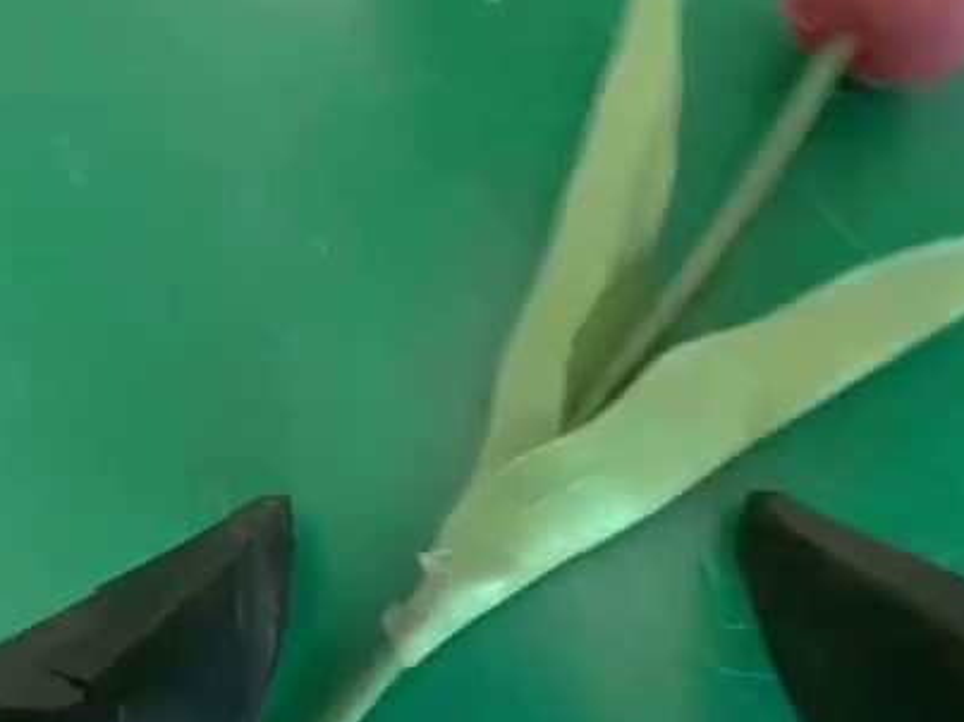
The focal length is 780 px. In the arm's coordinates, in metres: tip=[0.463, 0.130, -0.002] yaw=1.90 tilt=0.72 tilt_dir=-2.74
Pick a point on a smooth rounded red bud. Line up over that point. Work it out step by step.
Smooth rounded red bud: at (922, 25)
Spot straight below the gripper: (523, 535)
Offset right in the picture ≈ 0.061 m
Offset up in the picture ≈ 0.072 m
Picture right, in the arm's axes = (cos(yaw), sin(yaw)) = (cos(1.90), sin(1.90)) = (-0.323, 0.946)
Picture up, in the arm's axes = (-sin(yaw), cos(yaw)) = (-0.946, -0.323)
Move = offset right × picture right + offset up × picture up = 0.061 × (-0.323, 0.946) + 0.072 × (-0.946, -0.323) = (-0.088, 0.034) m
New position = tip + move = (0.463, 0.130) + (-0.088, 0.034) = (0.375, 0.164) m
Length of the move = √((-0.088)² + 0.034²) = 0.094 m
Lined up before the move (within 0.02 m)? 0.094 ≥ 0.02, so no
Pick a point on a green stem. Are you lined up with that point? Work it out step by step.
Green stem: at (826, 65)
Spot straight below the gripper: (523, 535)
Offset right in the picture ≈ 0.049 m
Offset up in the picture ≈ 0.073 m
Picture right, in the arm's axes = (cos(yaw), sin(yaw)) = (cos(1.90), sin(1.90)) = (-0.323, 0.946)
Picture up, in the arm's axes = (-sin(yaw), cos(yaw)) = (-0.946, -0.323)
Move = offset right × picture right + offset up × picture up = 0.049 × (-0.323, 0.946) + 0.073 × (-0.946, -0.323) = (-0.085, 0.023) m
New position = tip + move = (0.463, 0.130) + (-0.085, 0.023) = (0.378, 0.153) m
Length of the move = √((-0.085)² + 0.023²) = 0.088 m
Lined up (within 0.02 m)? 0.088 ≥ 0.02, so no
